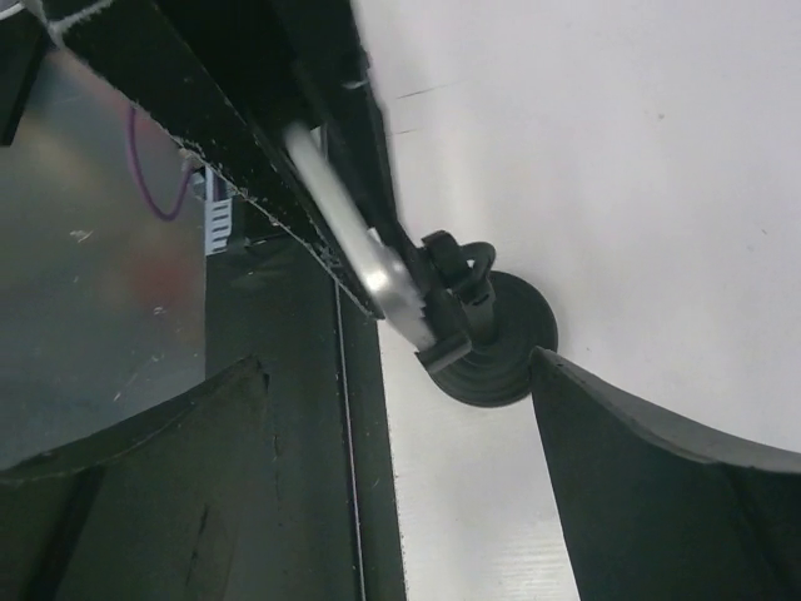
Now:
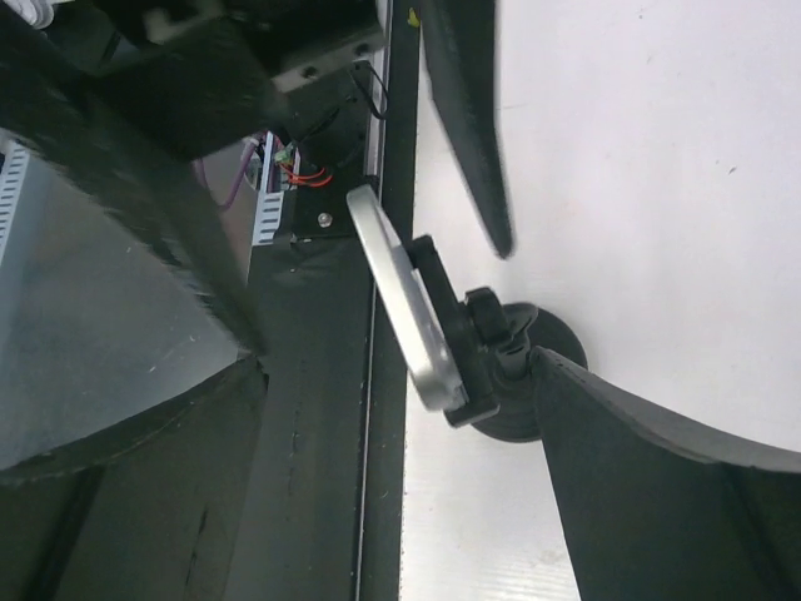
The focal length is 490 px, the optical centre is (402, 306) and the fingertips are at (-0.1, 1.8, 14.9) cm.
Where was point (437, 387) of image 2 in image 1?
[399, 301]
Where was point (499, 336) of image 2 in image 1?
[460, 273]
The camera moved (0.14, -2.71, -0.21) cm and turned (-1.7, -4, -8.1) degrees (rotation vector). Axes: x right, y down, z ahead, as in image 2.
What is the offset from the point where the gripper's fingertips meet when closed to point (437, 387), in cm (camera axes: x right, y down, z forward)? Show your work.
In image 1: (399, 301)
Lens distortion: small
With the camera's turn undone = (399, 301) rotated by (1.7, 4, 8.1) degrees = (435, 289)
Parallax in y = 289 - 387 = -98 px
Pixels from centre = 289 - 306 = -17 px
Depth = (focal length * move down - pixels from centre * move ahead) / parallax = (490 * (-2.71) - (-17) * (-0.21)) / (-98) = (-1327.9 - 3.57) / (-98) = -1331.47 / (-98) = 13.6 cm
Right of the camera = (x - centre x) * depth / focal length = (437 - 402) * 13.6 / 490 = 1.0 cm
Down from the camera = (y - centre y) * depth / focal length = (387 - 306) * 13.6 / 490 = 2.2 cm
Offset = (right, down, depth) - fingertips = (1.0, 2.2, 13.6) - (-0.1, 1.8, 14.9) = (1.1, 0.4, -1.3) cm
Would the fingertips close on that exact spot? yes
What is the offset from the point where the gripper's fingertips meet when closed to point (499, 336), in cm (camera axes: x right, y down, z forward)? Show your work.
In image 1: (460, 273)
Lens distortion: small
With the camera's turn undone = (460, 273) rotated by (1.7, 4, 8.1) degrees = (500, 269)
Parallax in y = 269 - 336 = -67 px
Pixels from centre = 269 - 306 = -37 px
Depth = (focal length * move down - pixels from centre * move ahead) / parallax = (490 * (-2.71) - (-37) * (-0.21)) / (-67) = (-1327.9 - 7.77) / (-67) = -1335.67 / (-67) = 19.9 cm
Right of the camera = (x - centre x) * depth / focal length = (499 - 402) * 19.9 / 490 = 3.9 cm
Down from the camera = (y - centre y) * depth / focal length = (336 - 306) * 19.9 / 490 = 1.2 cm
Offset = (right, down, depth) - fingertips = (3.9, 1.2, 19.9) - (-0.1, 1.8, 14.9) = (4.0, -0.6, 5.0) cm
Would the fingertips close on that exact spot? no
